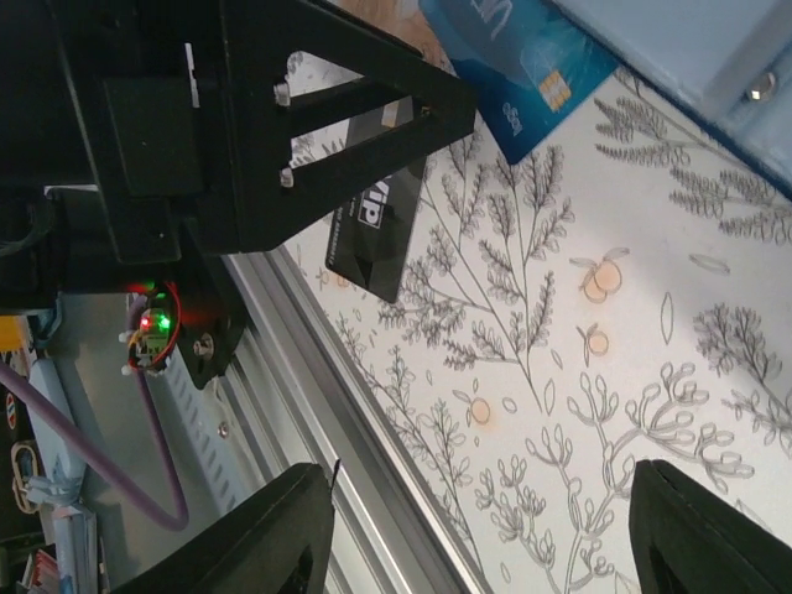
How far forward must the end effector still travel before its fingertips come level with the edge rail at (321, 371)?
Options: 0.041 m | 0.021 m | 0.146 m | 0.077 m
0.146 m
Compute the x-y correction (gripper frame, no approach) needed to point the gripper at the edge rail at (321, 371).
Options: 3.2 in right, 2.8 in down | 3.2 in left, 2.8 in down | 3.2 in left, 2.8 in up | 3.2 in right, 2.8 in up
3.2 in left, 2.8 in down
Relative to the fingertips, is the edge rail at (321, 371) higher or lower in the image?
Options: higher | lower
higher
